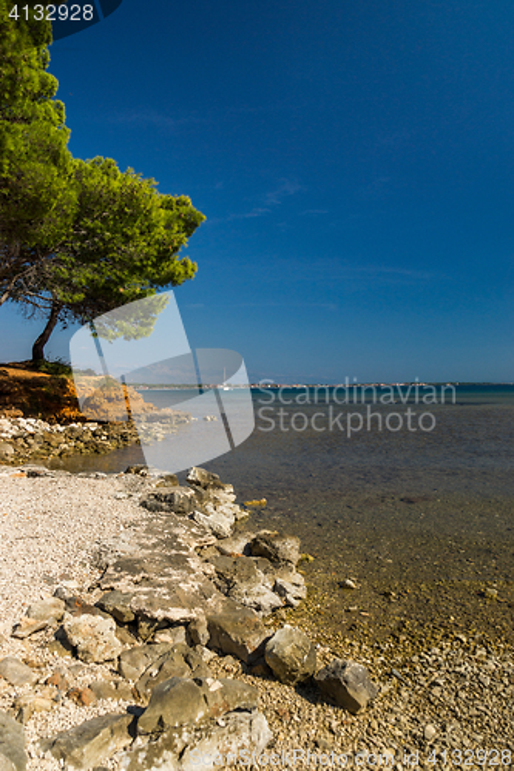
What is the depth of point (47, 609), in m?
3.442
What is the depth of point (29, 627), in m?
3.221
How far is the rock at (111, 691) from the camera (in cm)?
289.6
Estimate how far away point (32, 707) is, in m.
2.547
